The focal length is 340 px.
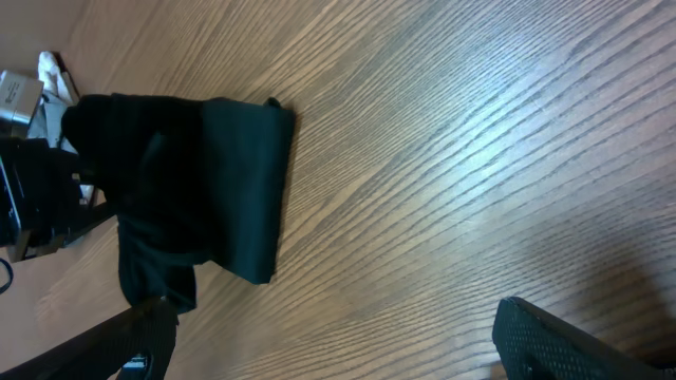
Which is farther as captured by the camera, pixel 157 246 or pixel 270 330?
pixel 270 330

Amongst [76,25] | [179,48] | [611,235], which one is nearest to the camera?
[611,235]

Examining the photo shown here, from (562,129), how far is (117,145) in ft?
1.24

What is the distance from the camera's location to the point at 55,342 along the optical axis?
774 mm

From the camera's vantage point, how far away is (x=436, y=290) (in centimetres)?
29.1

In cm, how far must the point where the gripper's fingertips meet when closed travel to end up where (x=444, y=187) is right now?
21.2

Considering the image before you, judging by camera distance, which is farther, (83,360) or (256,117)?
(256,117)

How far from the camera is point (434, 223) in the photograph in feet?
0.95

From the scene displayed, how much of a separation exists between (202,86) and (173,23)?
110 millimetres

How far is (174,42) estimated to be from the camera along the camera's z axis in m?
0.47

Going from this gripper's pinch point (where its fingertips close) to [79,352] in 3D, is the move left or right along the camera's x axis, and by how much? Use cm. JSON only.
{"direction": "left", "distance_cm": 4.6}

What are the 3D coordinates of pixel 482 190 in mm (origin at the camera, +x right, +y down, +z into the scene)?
(115, 2, 267)

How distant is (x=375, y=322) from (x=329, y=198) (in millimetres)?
127

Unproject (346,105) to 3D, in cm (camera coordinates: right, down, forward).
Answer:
(1.2, -8.0, 32.9)

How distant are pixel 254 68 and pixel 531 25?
278 millimetres

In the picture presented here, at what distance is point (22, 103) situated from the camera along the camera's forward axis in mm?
274

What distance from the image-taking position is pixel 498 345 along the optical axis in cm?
9.4

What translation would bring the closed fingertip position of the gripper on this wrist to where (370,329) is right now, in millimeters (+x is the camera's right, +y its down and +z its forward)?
(34, 101, 233)

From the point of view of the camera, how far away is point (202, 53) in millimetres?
438

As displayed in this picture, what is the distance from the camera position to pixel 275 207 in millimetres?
374

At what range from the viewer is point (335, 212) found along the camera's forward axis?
34.3 cm

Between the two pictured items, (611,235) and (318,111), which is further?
(318,111)

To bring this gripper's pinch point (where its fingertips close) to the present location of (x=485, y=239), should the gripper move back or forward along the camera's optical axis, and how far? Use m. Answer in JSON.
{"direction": "forward", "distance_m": 0.173}

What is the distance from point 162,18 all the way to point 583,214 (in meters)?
0.55

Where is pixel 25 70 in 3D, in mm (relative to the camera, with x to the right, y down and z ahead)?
(-613, -235, 674)

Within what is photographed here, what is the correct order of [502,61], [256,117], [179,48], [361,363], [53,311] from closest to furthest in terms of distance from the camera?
[502,61]
[361,363]
[256,117]
[179,48]
[53,311]

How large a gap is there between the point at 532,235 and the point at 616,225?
49mm
